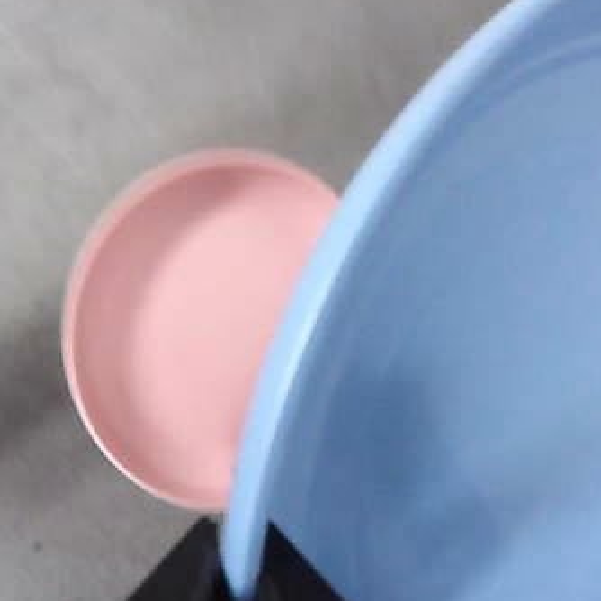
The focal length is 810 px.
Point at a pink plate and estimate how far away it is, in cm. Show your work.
Location: (186, 272)
Opposite edges: (119, 467), (236, 150)
Size in the image = √((236 − 119)² + (467 − 150)²) = 338 px
Physical size ≈ 18.5 cm
Depth = focal length × physical size ÷ size in the image = 810 × 18.5 ÷ 338 = 44.3 cm
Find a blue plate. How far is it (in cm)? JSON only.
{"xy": [517, 434], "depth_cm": 16.3}
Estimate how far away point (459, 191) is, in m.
0.132
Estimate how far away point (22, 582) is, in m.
0.495
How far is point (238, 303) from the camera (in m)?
0.475
